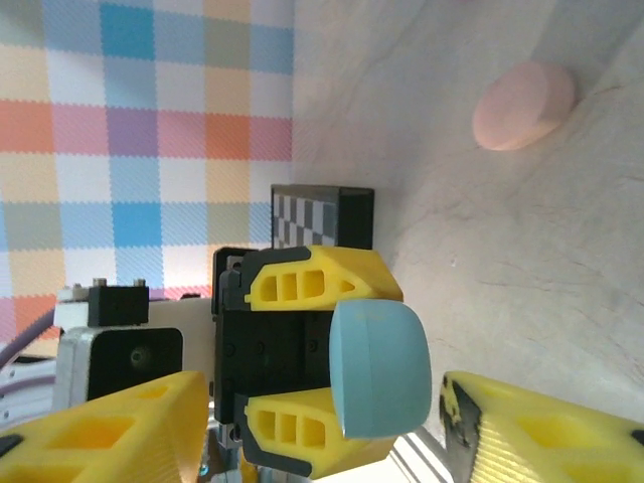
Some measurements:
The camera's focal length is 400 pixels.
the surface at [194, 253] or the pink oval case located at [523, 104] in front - The pink oval case located at [523, 104].
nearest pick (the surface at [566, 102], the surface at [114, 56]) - The surface at [566, 102].
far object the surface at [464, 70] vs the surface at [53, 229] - The surface at [53, 229].
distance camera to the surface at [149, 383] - 82 millimeters.
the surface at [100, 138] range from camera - 721 millimeters.
